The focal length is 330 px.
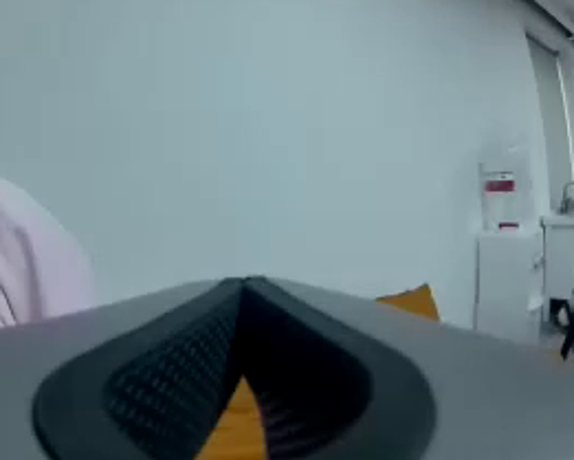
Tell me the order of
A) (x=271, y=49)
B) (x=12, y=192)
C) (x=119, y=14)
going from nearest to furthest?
(x=12, y=192), (x=119, y=14), (x=271, y=49)

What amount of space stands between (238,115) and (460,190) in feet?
4.203

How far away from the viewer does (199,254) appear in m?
1.045

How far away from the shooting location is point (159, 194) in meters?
0.957

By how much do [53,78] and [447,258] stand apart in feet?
6.052

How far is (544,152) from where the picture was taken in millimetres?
2339

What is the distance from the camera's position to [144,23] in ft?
2.776

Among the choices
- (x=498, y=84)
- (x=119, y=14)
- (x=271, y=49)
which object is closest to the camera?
(x=119, y=14)

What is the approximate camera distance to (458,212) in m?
1.710

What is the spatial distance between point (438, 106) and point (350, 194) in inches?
29.91

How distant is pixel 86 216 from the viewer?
860 millimetres

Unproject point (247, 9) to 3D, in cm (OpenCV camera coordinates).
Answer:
(-13.1, -78.8, 101.6)

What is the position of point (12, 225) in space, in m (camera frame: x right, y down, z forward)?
(-0.213, 0.011, 0.216)

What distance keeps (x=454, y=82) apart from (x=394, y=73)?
50.2 centimetres

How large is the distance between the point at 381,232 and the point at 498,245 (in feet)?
2.556

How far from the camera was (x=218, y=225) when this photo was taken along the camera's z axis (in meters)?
1.066

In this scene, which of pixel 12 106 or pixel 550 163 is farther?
pixel 550 163

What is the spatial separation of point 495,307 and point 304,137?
144.6cm

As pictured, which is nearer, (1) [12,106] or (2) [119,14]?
(1) [12,106]

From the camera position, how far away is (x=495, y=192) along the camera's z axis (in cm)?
170.7

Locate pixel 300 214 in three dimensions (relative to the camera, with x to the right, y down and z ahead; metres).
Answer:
(0.048, -0.054, 1.214)

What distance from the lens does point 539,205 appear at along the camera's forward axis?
229.8 cm

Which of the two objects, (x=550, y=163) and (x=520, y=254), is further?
(x=550, y=163)
